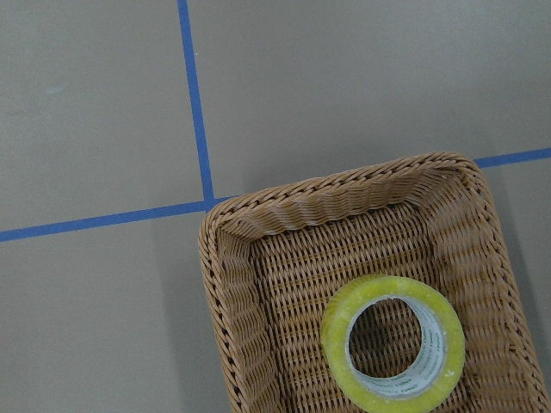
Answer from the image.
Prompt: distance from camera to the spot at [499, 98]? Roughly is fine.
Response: approx. 419 millimetres

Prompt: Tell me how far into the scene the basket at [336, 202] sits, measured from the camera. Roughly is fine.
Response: approx. 360 millimetres

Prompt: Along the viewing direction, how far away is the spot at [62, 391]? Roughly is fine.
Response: approx. 380 millimetres

